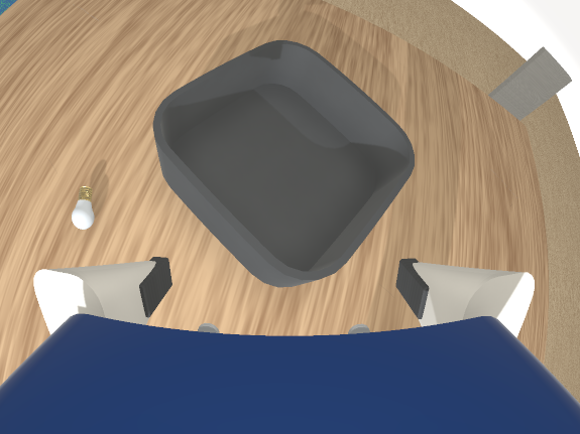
Operator: What do the fingertips have to move, sideways, up/down and forward/back, to reach the bin at [282, 160]? A rough figure will do.
Robot: Left: 0 cm; up: 3 cm; forward: 22 cm.
Operator: From the wrist cam's point of view, where is the point at [2, 266] relative to the gripper's aim, horizontally and vertically? A rough figure will do.
Robot: Left: 28 cm; down: 6 cm.
Operator: Compared with the jaws, is the point at [92, 53] on the left or the right?
Robot: Left.
Operator: Robot self-check: advance 10 cm in gripper direction; still short of the point at [2, 266]?
Robot: Nope.
